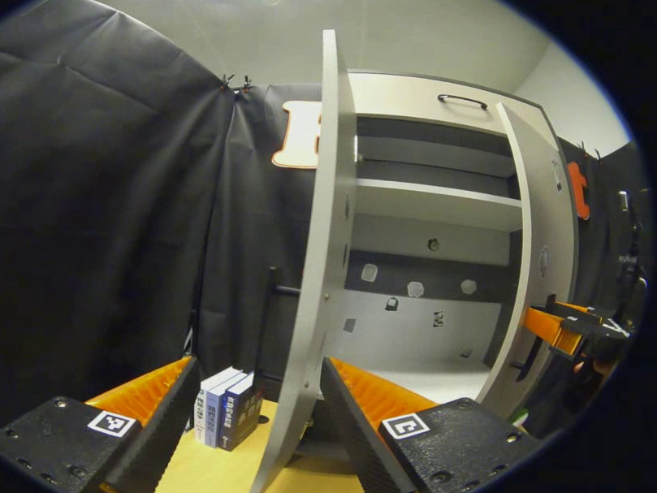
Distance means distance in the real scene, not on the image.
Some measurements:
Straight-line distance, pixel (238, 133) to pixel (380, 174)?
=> around 49.4 cm
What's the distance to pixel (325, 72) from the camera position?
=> around 19.6 cm
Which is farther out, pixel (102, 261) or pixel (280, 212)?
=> pixel (280, 212)
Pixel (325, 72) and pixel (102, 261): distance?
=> around 54.1 cm
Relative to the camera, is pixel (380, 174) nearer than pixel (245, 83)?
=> yes
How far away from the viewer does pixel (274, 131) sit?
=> around 77.2 cm
